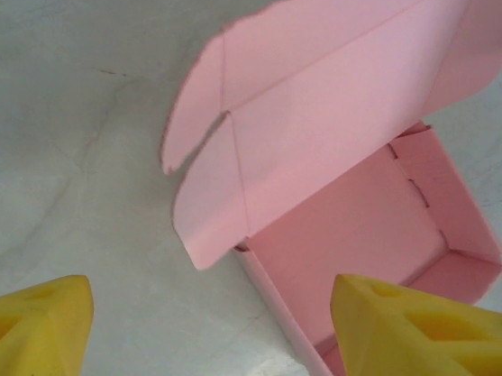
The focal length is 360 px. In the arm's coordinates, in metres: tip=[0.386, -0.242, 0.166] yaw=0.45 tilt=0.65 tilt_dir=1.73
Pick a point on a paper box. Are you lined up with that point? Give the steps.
Paper box: at (318, 177)
Where the gripper would land if lowered vertically: (163, 250)
Offset right in the image ≈ 0.084 m
Offset up in the image ≈ 0.044 m
Image right, in the arm's axes = (cos(yaw), sin(yaw)) = (cos(0.45), sin(0.45)) = (0.900, 0.435)
Image up, in the arm's axes = (-sin(yaw), cos(yaw)) = (-0.435, 0.900)
Move = offset right · image right + offset up · image up = 0.084 · (0.900, 0.435) + 0.044 · (-0.435, 0.900) = (0.056, 0.076) m
Goal = tip + move = (0.386, -0.242) + (0.056, 0.076) = (0.442, -0.166) m
Distance to move = √(0.056² + 0.076²) = 0.094 m
Lined up (within 0.02 m)? 0.094 ≥ 0.02, so no
